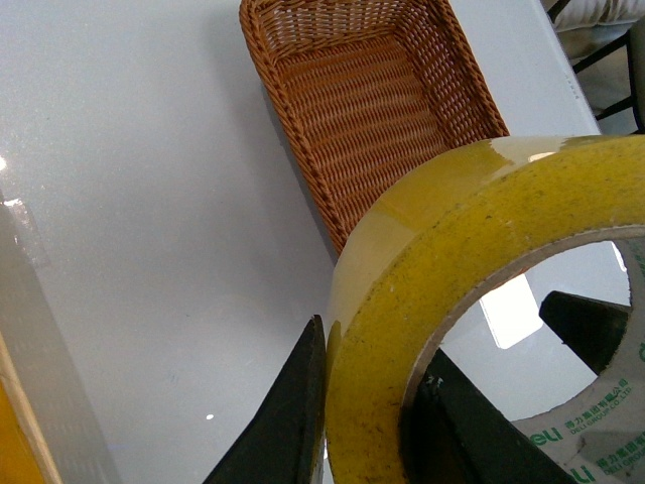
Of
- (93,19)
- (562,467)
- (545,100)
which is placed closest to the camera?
(562,467)

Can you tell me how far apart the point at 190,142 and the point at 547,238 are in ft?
1.21

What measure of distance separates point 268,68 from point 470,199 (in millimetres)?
339

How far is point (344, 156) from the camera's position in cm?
41.7

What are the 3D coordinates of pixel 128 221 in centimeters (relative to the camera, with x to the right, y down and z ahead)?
(-16.9, -2.3, 34.9)

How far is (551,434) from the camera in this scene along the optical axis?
0.408ft

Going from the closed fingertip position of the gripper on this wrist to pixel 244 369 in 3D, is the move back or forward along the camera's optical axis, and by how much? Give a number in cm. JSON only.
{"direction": "forward", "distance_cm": 25.2}

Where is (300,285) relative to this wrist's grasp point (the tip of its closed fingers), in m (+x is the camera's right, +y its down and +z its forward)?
(-0.029, 0.015, 0.284)

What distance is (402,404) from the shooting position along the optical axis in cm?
7.5

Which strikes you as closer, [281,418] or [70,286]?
[281,418]

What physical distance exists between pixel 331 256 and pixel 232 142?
0.15m

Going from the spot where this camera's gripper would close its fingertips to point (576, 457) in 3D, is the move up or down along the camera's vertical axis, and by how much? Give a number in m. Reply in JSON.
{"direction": "down", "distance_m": 0.040}

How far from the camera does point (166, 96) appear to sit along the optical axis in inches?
15.23

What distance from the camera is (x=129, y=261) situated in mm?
342

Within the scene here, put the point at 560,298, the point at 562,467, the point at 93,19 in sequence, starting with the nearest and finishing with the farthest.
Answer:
1. the point at 562,467
2. the point at 560,298
3. the point at 93,19

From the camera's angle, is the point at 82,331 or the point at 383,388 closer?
the point at 383,388

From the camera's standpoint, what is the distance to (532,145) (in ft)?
0.25

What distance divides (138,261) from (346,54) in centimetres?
31.2

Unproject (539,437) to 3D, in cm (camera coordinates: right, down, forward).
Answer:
(6.8, 5.9, 12.5)

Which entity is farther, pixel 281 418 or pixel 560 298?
pixel 560 298

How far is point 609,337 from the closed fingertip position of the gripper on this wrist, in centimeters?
8.9

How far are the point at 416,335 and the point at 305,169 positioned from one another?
295 millimetres

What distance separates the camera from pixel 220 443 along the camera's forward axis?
33.4 cm

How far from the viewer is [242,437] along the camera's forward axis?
0.06 metres

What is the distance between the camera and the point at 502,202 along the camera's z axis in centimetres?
6.7

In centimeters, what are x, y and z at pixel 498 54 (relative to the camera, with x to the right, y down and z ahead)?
(24.7, -27.0, 56.0)

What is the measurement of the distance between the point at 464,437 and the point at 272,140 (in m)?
0.38
